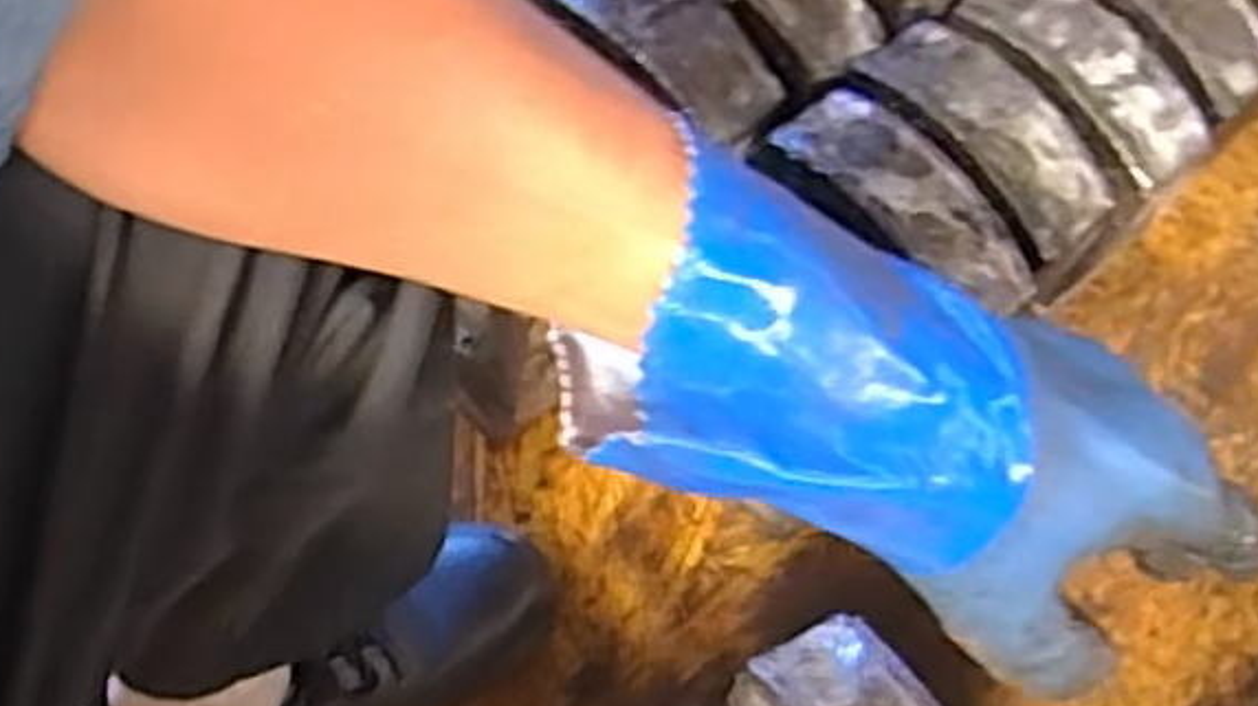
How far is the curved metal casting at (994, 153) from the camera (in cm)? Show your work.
Edge pixels: (900, 36), (1099, 246)
Real span ≈ 17.0 cm
Apparent span = √((1099 − 900)² + (246 − 36)²) = 289 px
Focal length ≈ 1320 px
Depth = focal length × real span ÷ apparent span = 1320 × 17.0 ÷ 289 = 77.6 cm
